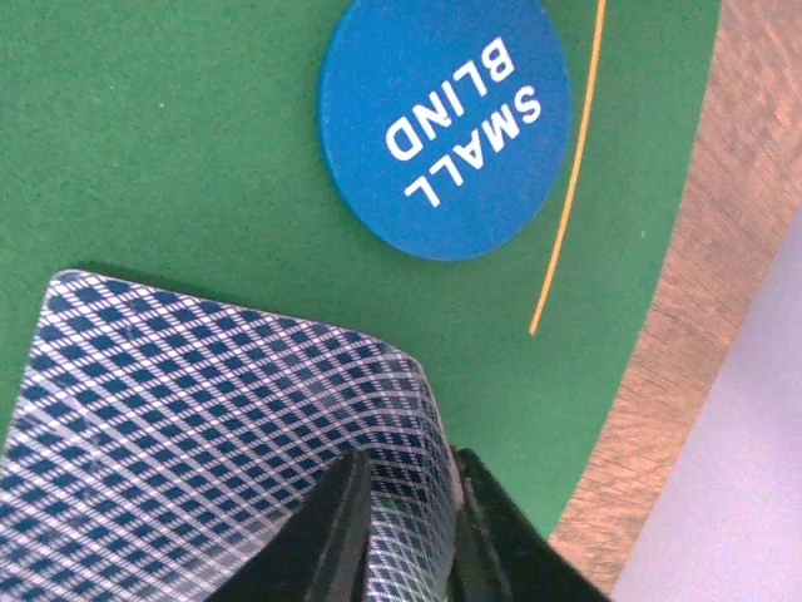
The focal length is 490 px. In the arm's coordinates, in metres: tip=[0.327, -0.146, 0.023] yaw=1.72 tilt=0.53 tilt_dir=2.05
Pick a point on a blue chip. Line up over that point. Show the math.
Blue chip: pixel (444, 107)
Spot straight below the gripper: (406, 477)
Offset right in the image: about 0.007 m
Offset up in the image: about 0.068 m
Image right, in the arm's axes = (cos(yaw), sin(yaw)) = (cos(1.72), sin(1.72)) = (-0.149, 0.989)
Image up, in the arm's axes = (-sin(yaw), cos(yaw)) = (-0.989, -0.149)
Move = offset right * image right + offset up * image up = 0.007 * (-0.149, 0.989) + 0.068 * (-0.989, -0.149) = (-0.068, -0.003) m
Goal = tip + move = (0.327, -0.146) + (-0.068, -0.003) = (0.259, -0.149) m
Distance to move = sqrt((-0.068)^2 + (-0.003)^2) = 0.068 m
Already lined up (within 0.02 m)? 0.068 >= 0.02, so no
